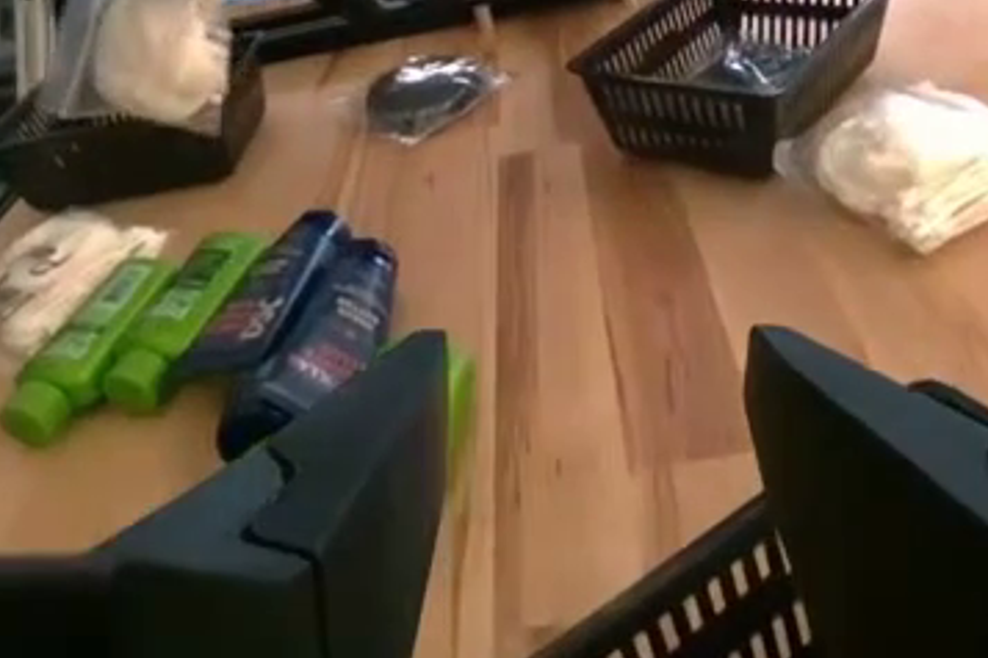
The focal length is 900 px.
- What tool-frame translation puts the tip on the green bottle @ (x=136, y=382)?
- 6.4 inches left / 5.2 inches down / 8.1 inches forward
- For the white packet @ (x=925, y=158), what's the left/right correction for the gripper?
- 5.9 inches right
- The gripper needs to line up with the black basket @ (x=776, y=6); what side-to-side move does that take?
- 5.1 inches right
- Would a 8.1 inches advance of the TCP along its approach vector fall short of the black basket @ (x=776, y=6)?
- Yep
